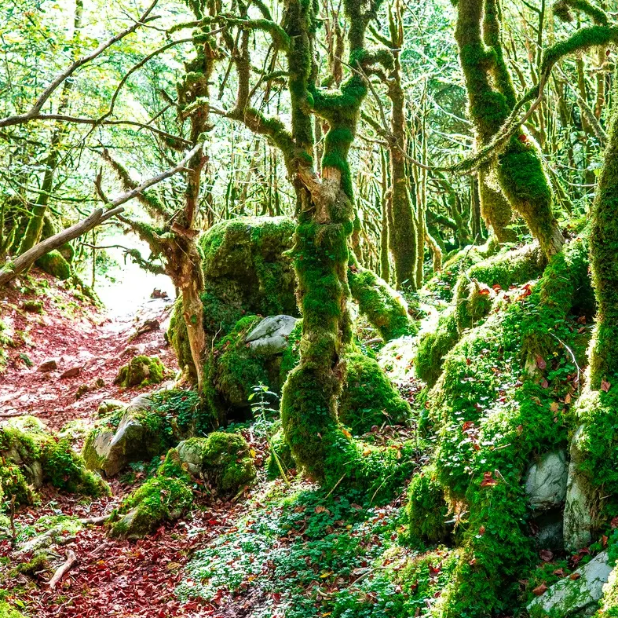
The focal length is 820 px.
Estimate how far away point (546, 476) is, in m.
4.91
